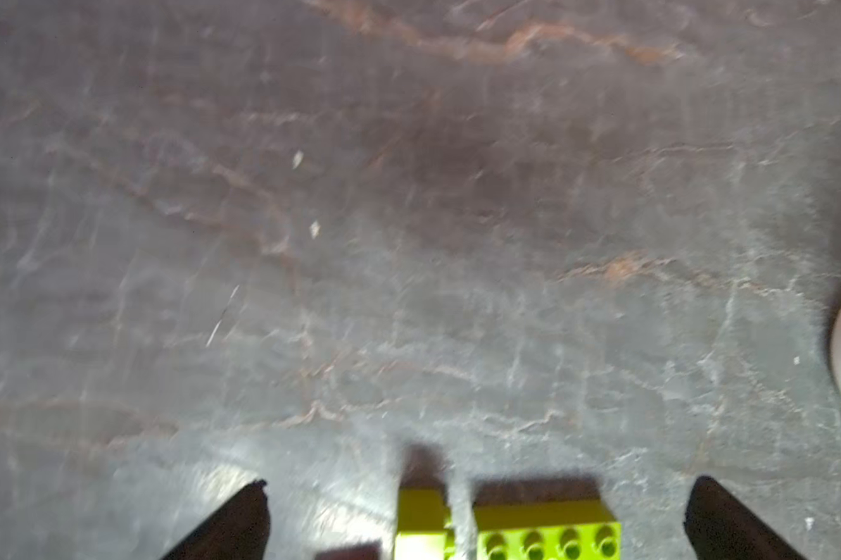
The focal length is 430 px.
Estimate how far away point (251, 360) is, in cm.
18.2
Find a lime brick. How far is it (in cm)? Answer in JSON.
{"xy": [548, 552], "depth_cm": 18.2}
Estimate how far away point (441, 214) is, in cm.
19.5
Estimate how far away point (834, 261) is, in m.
0.227
